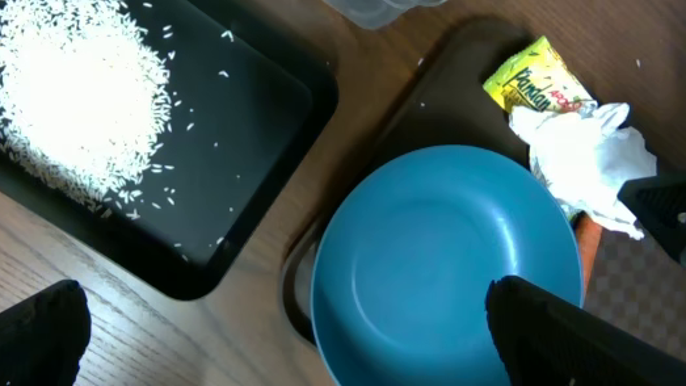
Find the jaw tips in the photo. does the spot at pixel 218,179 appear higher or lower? higher
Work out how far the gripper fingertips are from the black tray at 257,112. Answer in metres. 0.239 m
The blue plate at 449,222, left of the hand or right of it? right
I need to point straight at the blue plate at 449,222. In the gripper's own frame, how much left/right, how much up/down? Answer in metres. right by 0.132 m, down by 0.129 m
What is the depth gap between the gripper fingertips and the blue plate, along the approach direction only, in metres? 0.210 m
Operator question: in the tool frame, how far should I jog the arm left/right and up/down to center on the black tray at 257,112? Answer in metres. left by 0.021 m, down by 0.044 m
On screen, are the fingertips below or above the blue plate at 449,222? below
